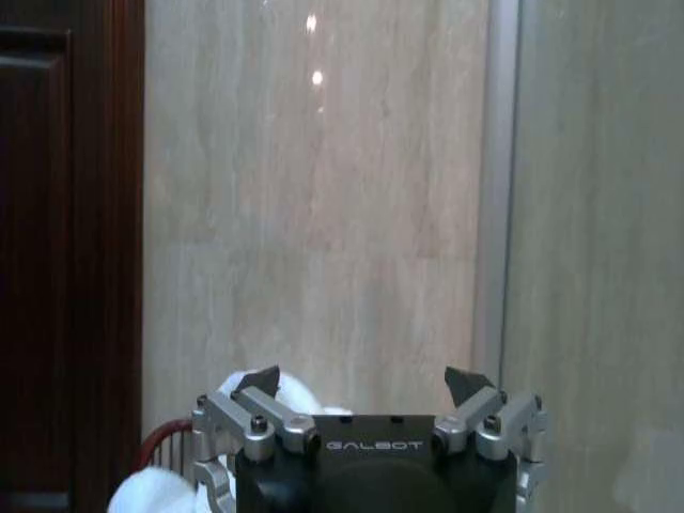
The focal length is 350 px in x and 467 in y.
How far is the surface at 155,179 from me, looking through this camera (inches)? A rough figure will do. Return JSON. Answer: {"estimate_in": 21}
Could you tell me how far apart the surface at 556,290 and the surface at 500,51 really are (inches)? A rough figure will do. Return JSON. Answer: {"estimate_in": 11}
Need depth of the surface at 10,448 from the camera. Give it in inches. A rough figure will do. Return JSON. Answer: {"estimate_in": 26}
